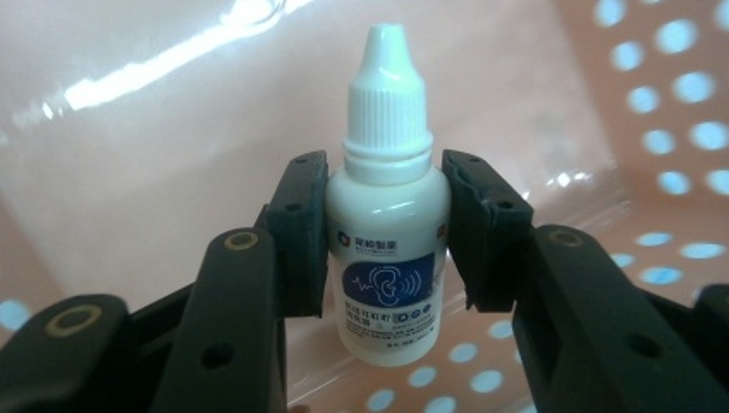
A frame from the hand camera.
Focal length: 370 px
1. Looking at the bottle located at (x=387, y=191), how wide is it?
3.2 centimetres
2. Please estimate the real-world length of the bottle located at (x=387, y=191), taking its longest visible dimension.
9.0 centimetres
